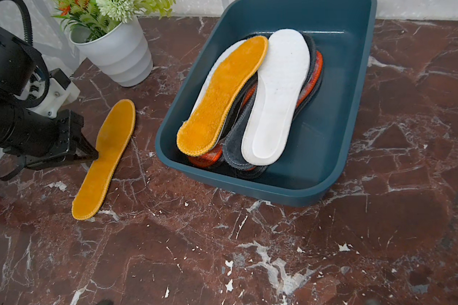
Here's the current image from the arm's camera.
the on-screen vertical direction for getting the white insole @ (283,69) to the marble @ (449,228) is down
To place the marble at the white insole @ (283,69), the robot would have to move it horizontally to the left in the image.
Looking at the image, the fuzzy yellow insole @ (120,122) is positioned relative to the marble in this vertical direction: up.
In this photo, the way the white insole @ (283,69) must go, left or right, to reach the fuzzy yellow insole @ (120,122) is left.
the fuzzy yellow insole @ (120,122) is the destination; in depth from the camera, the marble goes farther
